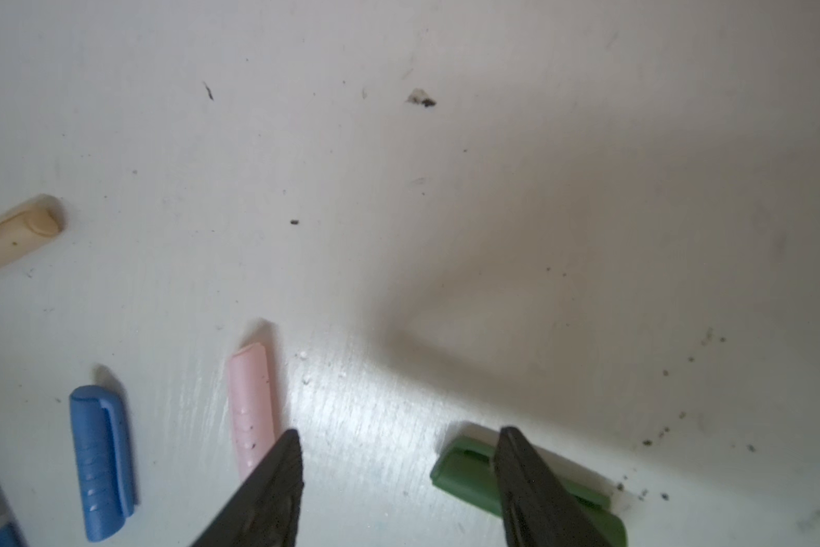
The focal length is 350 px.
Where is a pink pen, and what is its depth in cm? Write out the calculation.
Position in the image: (254, 435)
Endpoints: (231, 413), (271, 409)
Apparent size = sqrt((271 - 231)^2 + (413 - 409)^2) = 40 px
Real size: about 1.4 cm
Depth = focal length * real size / apparent size = 350 * 1.4 / 40 = 12.2 cm
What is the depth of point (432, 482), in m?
0.12
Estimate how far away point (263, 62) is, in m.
0.12
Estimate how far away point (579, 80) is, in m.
0.10
